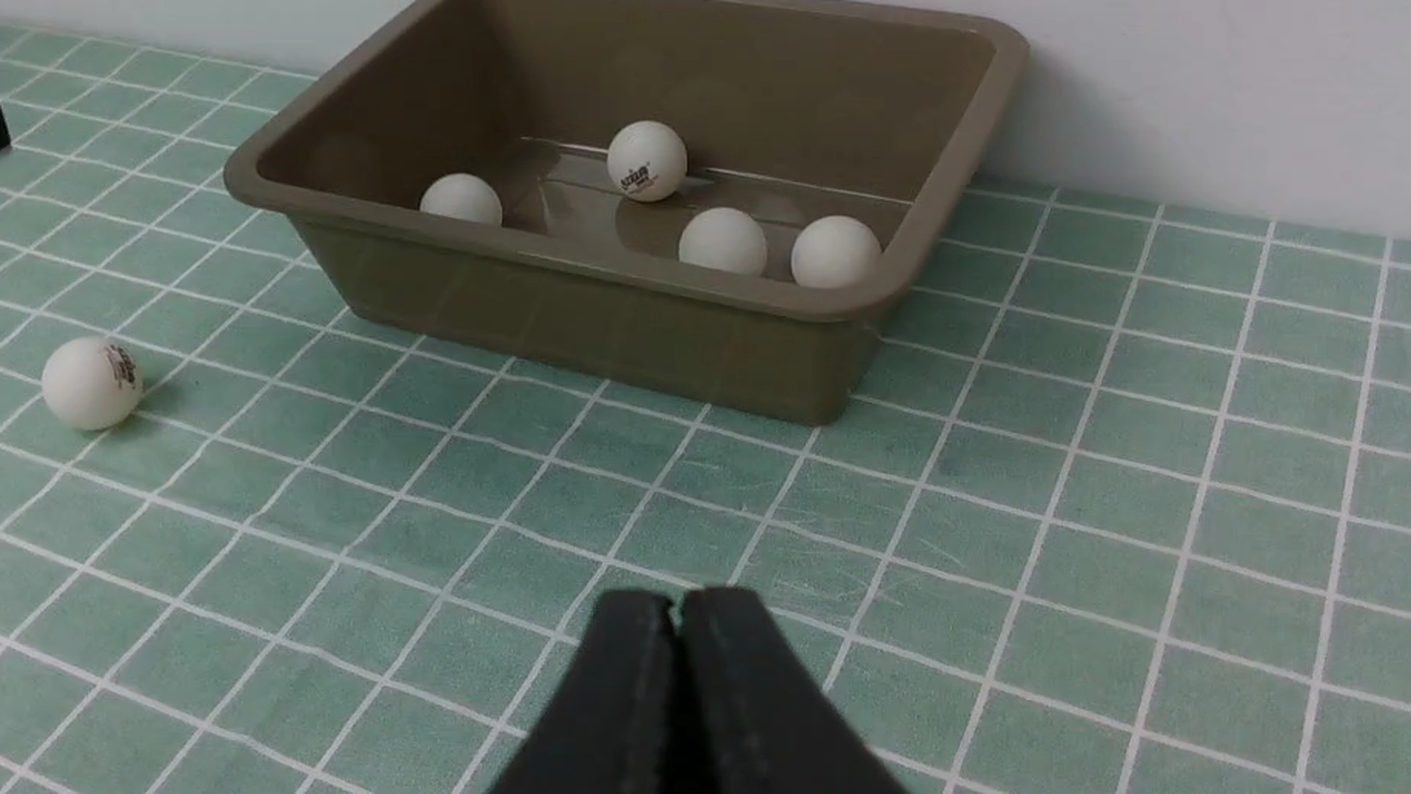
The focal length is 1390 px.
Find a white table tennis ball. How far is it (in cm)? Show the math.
Position in the image: (90, 381)
Endpoints: (57, 349), (126, 418)
Size in pixels = √((126 − 57)² + (418 − 349)²) = 98 px
Real size ≈ 4.1 cm
Distance = focal length × real size / size in pixels = 1390 × 4.1 / 98 = 58.2 cm
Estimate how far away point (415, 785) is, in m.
0.464
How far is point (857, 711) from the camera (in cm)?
47.0
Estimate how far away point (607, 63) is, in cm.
73.3
